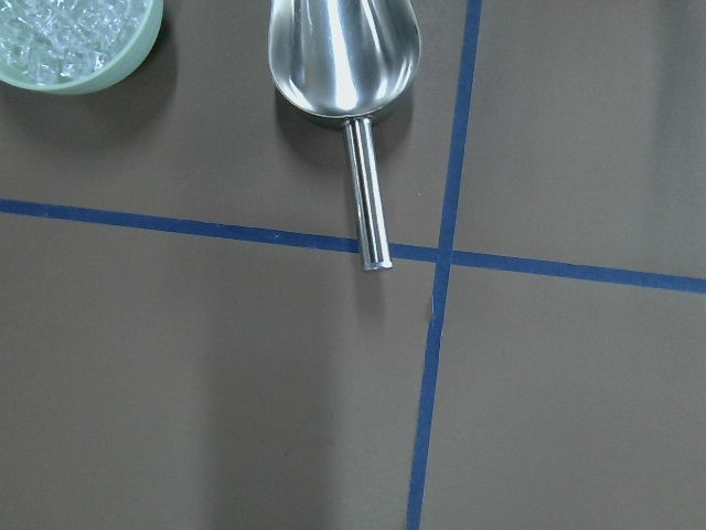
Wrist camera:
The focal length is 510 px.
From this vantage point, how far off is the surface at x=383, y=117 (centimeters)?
Approx. 32.8 centimetres.
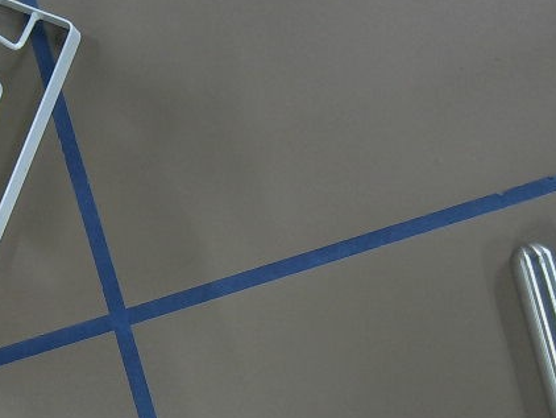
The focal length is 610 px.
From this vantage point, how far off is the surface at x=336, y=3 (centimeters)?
Approx. 37.5 centimetres.
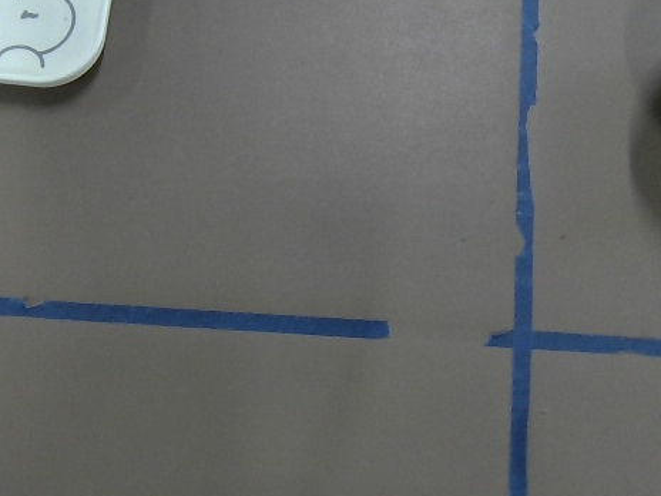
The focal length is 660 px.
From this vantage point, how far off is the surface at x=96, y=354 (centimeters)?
Approx. 34.3 centimetres.
